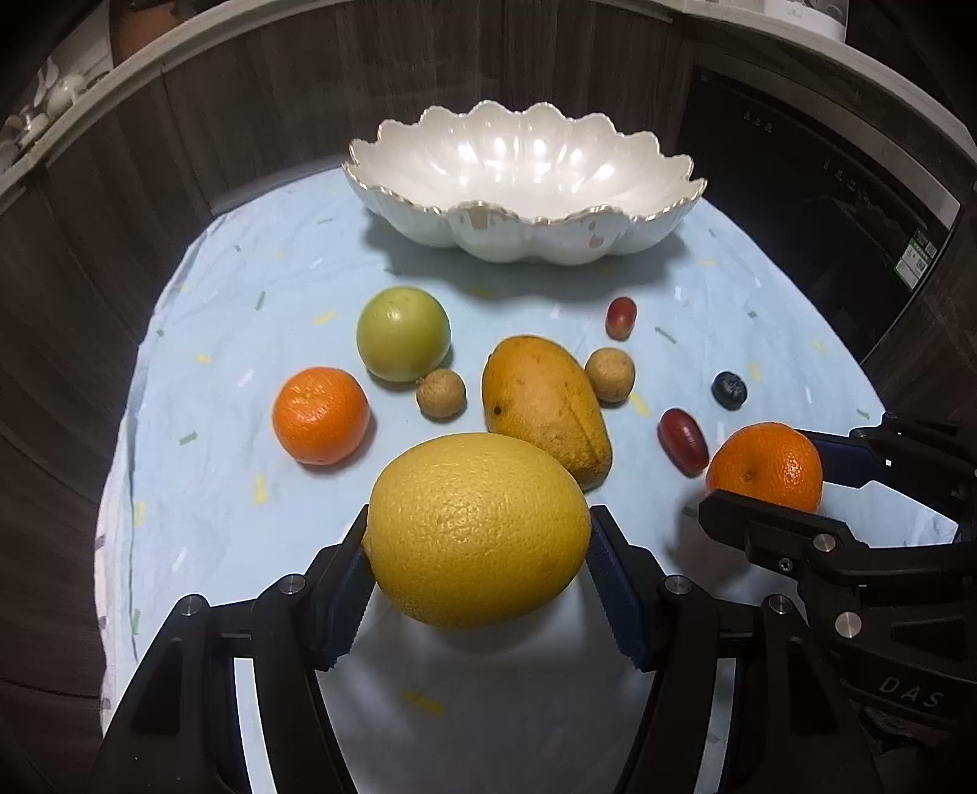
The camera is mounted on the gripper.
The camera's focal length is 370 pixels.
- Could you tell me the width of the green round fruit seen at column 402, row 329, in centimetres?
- 4.5 centimetres
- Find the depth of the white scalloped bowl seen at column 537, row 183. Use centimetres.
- 31.3 centimetres
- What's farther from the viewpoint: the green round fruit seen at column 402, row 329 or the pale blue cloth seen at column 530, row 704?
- the green round fruit
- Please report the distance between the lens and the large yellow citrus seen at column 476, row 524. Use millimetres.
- 76 millimetres
